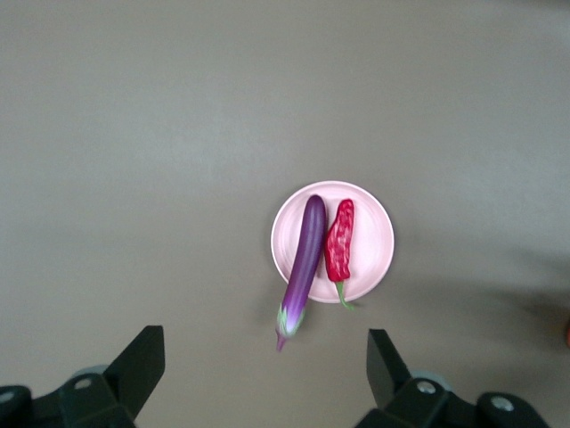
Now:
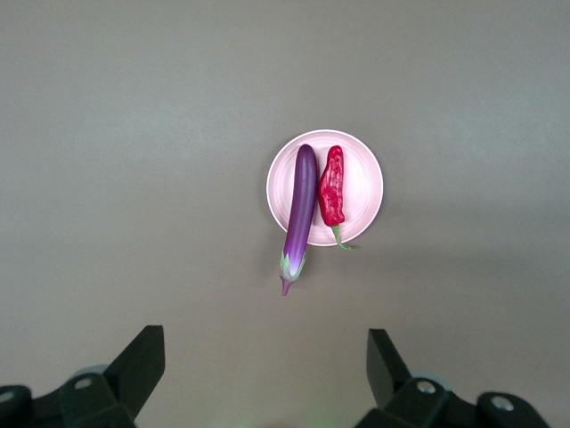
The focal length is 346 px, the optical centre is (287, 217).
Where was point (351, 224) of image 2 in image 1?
[356, 281]
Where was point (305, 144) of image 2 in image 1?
[315, 195]
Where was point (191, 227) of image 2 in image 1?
[191, 267]
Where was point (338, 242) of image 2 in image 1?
[341, 300]
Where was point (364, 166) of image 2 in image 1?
[376, 222]
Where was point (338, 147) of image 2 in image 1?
[350, 201]
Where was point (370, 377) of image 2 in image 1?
on the gripper
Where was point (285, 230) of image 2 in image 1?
[286, 281]
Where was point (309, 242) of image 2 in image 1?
[311, 296]
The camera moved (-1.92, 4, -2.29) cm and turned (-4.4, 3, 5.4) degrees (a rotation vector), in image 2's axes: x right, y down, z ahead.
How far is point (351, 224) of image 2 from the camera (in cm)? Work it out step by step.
In image 1: (356, 281)
Lens distortion: small
With the camera's turn undone = (356, 281) rotated by (4.4, -3, -5.4) degrees = (341, 248)
Shift in y = 248 - 224 = 24 px
Pixels from centre = 248 - 217 = 31 px
Depth = (focal length * move down - pixels from centre * move ahead) / shift = (346 * 4 - 31 * (-2.29)) / 24 = (1384 - (-70.99)) / 24 = 1454.99 / 24 = 60.6 cm
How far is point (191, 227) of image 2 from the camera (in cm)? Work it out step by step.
In image 1: (191, 267)
Lens distortion: small
With the camera's turn undone = (191, 267) rotated by (4.4, -3, -5.4) degrees = (176, 250)
Shift in y = 250 - 227 = 23 px
Pixels from centre = 250 - 217 = 33 px
Depth = (focal length * move down - pixels from centre * move ahead) / shift = (346 * 4 - 33 * (-2.29)) / 23 = (1384 - (-75.57)) / 23 = 1459.57 / 23 = 63.5 cm
